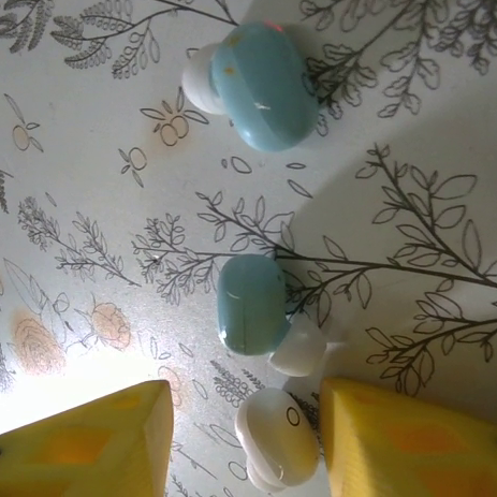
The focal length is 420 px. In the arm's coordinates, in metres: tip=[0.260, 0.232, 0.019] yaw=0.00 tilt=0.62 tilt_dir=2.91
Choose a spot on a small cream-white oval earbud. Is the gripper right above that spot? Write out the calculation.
Small cream-white oval earbud: pixel (275, 433)
Spot straight below the gripper: (250, 394)
Offset right in the image ~ 0.007 m
Offset up in the image ~ -0.005 m
Image right, in the arm's axes = (cos(yaw), sin(yaw)) = (cos(0.00), sin(0.00)) = (1.000, 0.000)
Image up, in the arm's axes = (-sin(yaw), cos(yaw)) = (0.000, 1.000)
Move = offset right * image right + offset up * image up = 0.007 * (1.000, 0.000) + (-0.005) * (0.000, 1.000) = (0.007, -0.005) m
New position = tip + move = (0.260, 0.232) + (0.007, -0.005) = (0.267, 0.227) m
Distance to move = sqrt(0.007**2 + (-0.005)**2) = 0.009 m
Lined up (within 0.02 m)? 0.009 < 0.02, so yes
